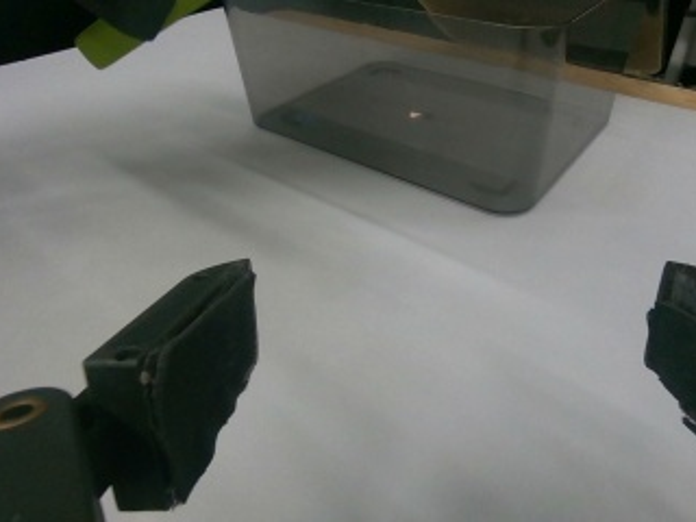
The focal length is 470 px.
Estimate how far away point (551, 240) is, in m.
0.245
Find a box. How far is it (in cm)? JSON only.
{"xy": [423, 92], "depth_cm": 24.4}
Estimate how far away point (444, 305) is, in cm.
21.3
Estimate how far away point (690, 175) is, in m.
0.289
